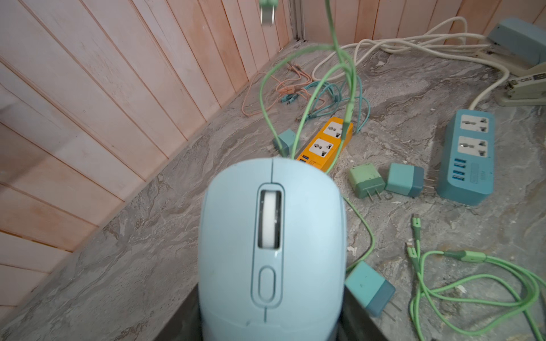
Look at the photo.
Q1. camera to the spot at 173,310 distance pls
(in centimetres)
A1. Somewhere near 28.5 centimeters.

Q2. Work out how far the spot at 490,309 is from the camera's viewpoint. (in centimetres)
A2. It's roughly 21.3 centimeters from the lens.

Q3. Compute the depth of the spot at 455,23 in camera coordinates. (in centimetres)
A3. Somewhere near 46.7 centimeters.

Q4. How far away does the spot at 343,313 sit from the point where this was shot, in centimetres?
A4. About 6.8 centimeters from the camera.

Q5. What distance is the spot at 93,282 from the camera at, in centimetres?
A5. Roughly 34.0 centimeters.

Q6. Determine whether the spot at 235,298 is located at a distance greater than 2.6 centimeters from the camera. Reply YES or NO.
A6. YES

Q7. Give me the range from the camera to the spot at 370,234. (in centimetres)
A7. I'd estimate 28.0 centimeters.

